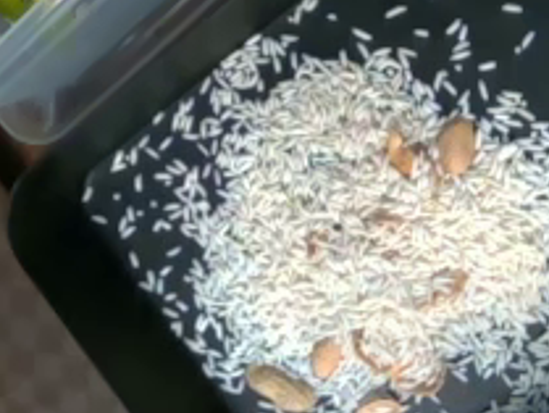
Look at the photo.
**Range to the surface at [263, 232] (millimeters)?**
Looks like 315 millimeters.

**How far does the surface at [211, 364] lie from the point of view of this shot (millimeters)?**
Depth: 335 millimeters.

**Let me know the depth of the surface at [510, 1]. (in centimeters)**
It's 27.5 centimeters away.

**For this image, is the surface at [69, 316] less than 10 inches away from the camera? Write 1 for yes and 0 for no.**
0

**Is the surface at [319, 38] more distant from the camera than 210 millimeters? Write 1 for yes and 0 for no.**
1

